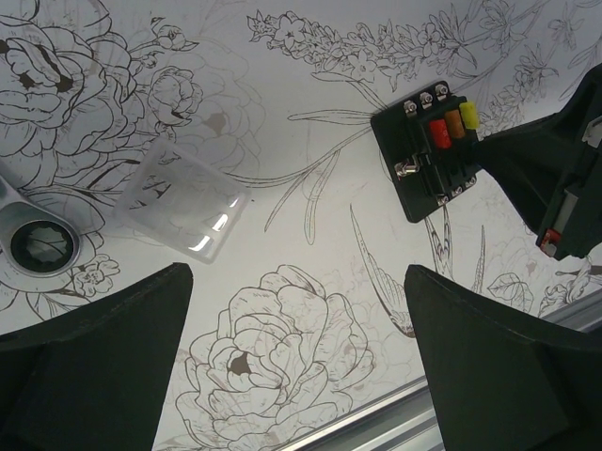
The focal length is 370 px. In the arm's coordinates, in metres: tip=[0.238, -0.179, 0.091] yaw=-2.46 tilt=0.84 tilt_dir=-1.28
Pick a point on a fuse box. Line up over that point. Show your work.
Fuse box: at (425, 133)
Going straight down, the gripper lands at: (237, 240)
Error right in the picture ≈ 0.127 m
Error up in the picture ≈ 0.069 m
Picture right, in the arm's axes = (cos(yaw), sin(yaw)) = (cos(-2.46), sin(-2.46)) = (-0.777, -0.630)
Picture up, in the arm's axes = (-sin(yaw), cos(yaw)) = (0.630, -0.777)
Move = error right * picture right + error up * picture up = 0.127 * (-0.777, -0.630) + 0.069 * (0.630, -0.777) = (-0.055, -0.134) m
New position = tip + move = (0.238, -0.179) + (-0.055, -0.134) = (0.183, -0.313) m
Distance to move = sqrt((-0.055)^2 + (-0.134)^2) = 0.145 m
Lined up already (within 0.02 m)? 0.145 >= 0.02, so no
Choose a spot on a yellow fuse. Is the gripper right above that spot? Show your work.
Yellow fuse: at (468, 113)
Going straight down, the gripper lands at: (237, 240)
Error right in the picture ≈ 0.156 m
Error up in the picture ≈ 0.082 m
Picture right, in the arm's axes = (cos(yaw), sin(yaw)) = (cos(-2.46), sin(-2.46)) = (-0.777, -0.630)
Picture up, in the arm's axes = (-sin(yaw), cos(yaw)) = (0.630, -0.777)
Move = error right * picture right + error up * picture up = 0.156 * (-0.777, -0.630) + 0.082 * (0.630, -0.777) = (-0.070, -0.162) m
New position = tip + move = (0.238, -0.179) + (-0.070, -0.162) = (0.168, -0.341) m
Distance to move = sqrt((-0.070)^2 + (-0.162)^2) = 0.176 m
Lined up (within 0.02 m)? 0.176 >= 0.02, so no
